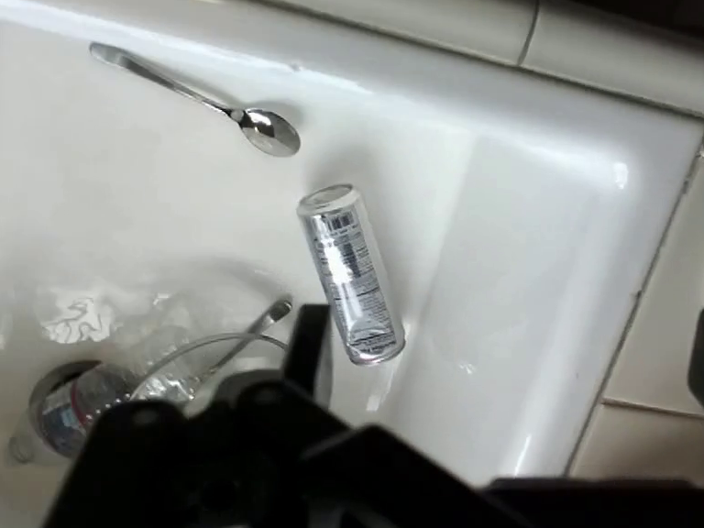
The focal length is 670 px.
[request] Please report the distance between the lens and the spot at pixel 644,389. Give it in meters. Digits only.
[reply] 0.397
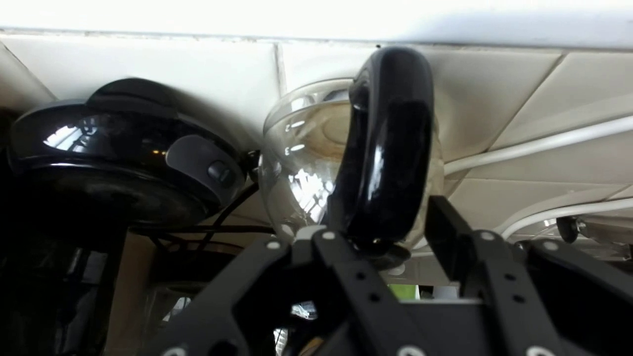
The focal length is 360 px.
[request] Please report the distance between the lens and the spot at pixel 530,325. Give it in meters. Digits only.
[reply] 0.077
